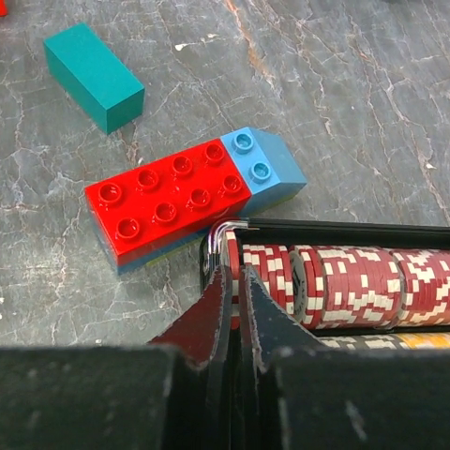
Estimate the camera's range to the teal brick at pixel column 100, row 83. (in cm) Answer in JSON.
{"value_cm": 20.4}
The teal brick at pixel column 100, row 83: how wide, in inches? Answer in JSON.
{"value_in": 1.2}
